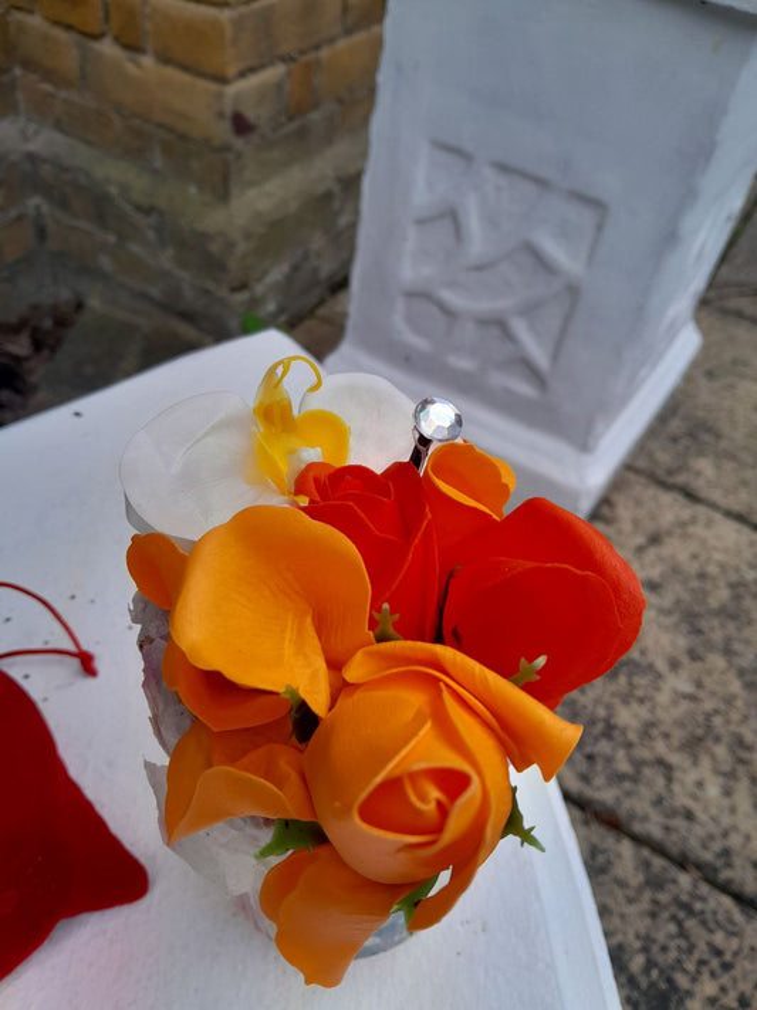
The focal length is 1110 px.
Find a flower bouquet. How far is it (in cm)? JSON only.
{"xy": [355, 648], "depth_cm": 26.2}
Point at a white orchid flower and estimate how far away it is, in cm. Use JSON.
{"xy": [257, 446], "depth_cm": 31.6}
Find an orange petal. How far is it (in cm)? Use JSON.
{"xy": [485, 696], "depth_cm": 24.6}
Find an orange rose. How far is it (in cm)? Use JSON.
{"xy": [404, 796], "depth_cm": 23.5}
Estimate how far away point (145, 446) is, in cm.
32.8
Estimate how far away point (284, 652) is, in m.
0.255
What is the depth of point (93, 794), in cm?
38.2
